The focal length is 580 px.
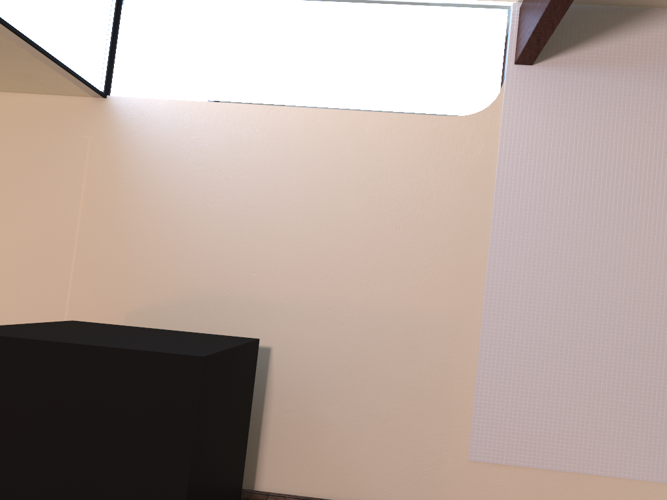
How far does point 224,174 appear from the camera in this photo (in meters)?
2.94

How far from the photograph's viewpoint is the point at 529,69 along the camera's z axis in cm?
286

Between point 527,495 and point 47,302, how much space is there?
2.58m

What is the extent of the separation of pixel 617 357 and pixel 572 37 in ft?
5.18

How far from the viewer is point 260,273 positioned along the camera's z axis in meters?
2.89

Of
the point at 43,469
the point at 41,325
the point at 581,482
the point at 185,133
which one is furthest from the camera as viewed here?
the point at 185,133

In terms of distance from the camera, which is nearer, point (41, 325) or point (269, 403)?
point (41, 325)

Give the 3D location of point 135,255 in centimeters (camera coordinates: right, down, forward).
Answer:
(-101, -9, 295)

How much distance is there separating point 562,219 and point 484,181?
0.41 meters

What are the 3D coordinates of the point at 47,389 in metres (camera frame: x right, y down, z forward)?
(-0.89, 0.36, 1.80)

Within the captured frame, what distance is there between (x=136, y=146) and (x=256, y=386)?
1385mm

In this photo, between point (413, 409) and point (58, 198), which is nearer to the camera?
point (413, 409)

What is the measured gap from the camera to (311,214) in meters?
2.89

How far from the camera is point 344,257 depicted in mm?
2853

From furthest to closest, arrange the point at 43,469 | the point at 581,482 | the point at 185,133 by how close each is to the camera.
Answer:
1. the point at 185,133
2. the point at 581,482
3. the point at 43,469

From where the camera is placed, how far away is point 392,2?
2.99m

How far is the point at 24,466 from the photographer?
5.90 feet

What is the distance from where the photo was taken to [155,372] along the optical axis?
5.80 feet

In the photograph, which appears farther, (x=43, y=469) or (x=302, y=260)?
(x=302, y=260)

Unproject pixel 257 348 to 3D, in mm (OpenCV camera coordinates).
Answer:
(-333, 331, 2531)

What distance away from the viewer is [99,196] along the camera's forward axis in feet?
9.80

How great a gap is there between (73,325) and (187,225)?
2.61ft

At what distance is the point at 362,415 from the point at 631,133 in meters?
1.89
